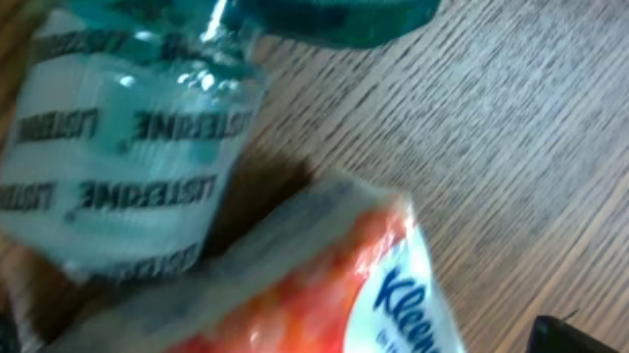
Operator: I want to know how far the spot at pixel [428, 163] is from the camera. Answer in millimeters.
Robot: 130 mm
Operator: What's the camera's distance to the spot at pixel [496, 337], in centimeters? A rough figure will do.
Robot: 16 cm
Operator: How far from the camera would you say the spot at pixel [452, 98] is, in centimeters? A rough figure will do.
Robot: 13 cm
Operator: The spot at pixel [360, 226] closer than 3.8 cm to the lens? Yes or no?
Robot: no
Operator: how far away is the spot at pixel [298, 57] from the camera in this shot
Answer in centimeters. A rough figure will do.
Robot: 11 cm
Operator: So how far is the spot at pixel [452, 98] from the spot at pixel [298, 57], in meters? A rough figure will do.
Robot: 0.04 m
